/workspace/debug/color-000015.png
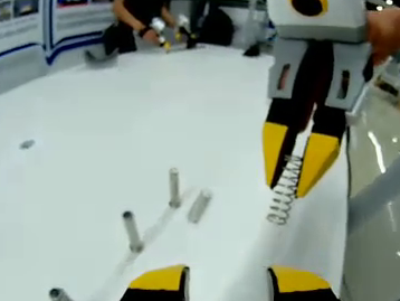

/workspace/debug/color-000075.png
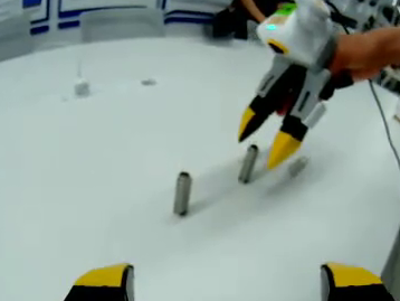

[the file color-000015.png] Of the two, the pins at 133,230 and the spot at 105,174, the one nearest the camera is the pins at 133,230.
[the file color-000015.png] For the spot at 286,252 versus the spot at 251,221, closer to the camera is the spot at 286,252.
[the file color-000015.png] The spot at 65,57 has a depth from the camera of one hundred ninety-six centimetres.
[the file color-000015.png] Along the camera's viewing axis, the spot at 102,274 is twenty-one centimetres out.
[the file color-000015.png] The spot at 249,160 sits forty-one centimetres from the camera.
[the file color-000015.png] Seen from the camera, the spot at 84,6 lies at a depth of one hundred eighty-five centimetres.
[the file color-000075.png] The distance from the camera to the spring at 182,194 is twenty-four centimetres.
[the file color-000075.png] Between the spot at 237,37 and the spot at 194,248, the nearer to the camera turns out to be the spot at 194,248.
